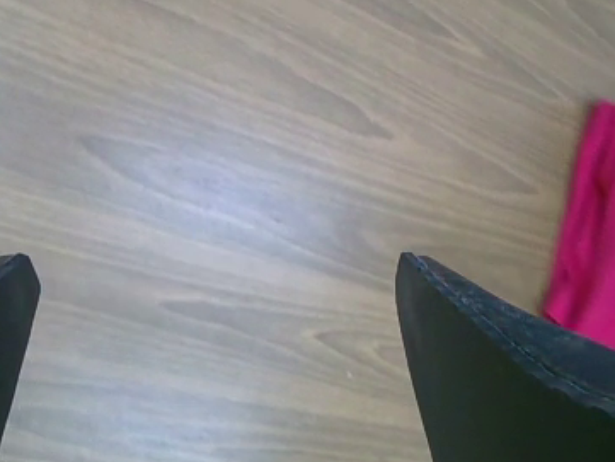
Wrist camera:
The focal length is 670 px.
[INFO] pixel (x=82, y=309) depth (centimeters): 32.3
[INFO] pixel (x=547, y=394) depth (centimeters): 8.5
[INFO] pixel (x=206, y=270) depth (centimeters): 35.8
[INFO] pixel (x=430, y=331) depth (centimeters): 13.2
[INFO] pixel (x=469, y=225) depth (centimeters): 45.8
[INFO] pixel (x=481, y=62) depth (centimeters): 45.6
